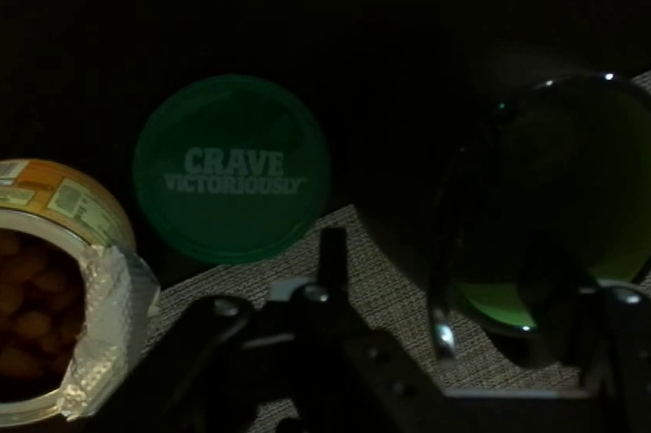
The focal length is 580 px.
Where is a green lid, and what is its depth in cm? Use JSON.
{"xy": [232, 151], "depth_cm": 25.1}
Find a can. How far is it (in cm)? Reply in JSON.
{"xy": [33, 198], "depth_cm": 19.9}
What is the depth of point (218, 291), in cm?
27.7
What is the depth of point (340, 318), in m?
0.114
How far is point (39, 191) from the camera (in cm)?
20.5
